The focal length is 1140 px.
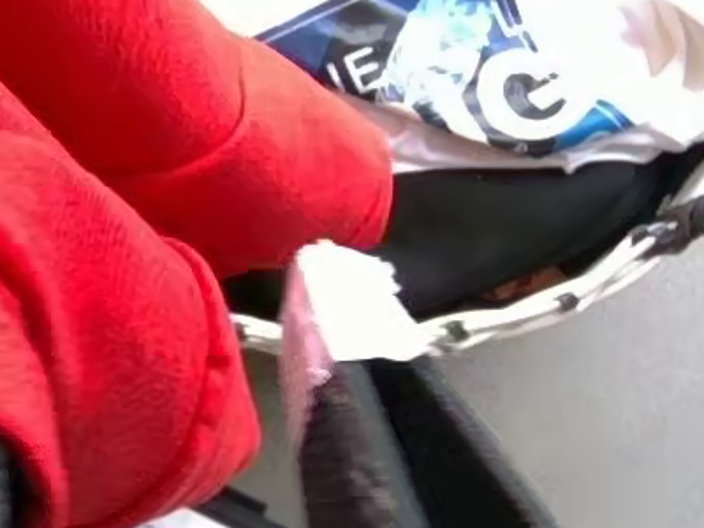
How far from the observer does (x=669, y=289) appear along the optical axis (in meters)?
0.84

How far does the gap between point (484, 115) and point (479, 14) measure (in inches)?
1.83

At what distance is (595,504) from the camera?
31.92 inches

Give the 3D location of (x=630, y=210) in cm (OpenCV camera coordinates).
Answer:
(10.9, -2.1, 51.1)

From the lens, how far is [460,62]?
1.653 ft

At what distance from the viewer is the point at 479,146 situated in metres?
0.51

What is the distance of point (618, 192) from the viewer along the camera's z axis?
20.05 inches

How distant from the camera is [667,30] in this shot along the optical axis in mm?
495

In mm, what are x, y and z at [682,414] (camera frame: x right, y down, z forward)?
(209, 100, 825)

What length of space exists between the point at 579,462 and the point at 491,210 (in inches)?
13.90

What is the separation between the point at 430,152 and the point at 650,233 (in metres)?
0.09

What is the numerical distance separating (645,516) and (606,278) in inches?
14.67

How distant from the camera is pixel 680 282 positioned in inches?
33.05

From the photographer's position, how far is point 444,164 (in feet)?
1.68

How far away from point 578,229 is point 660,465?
35.8 centimetres

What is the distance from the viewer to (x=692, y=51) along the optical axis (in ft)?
1.63

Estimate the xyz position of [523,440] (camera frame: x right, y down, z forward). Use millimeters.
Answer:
(109, 119, 811)
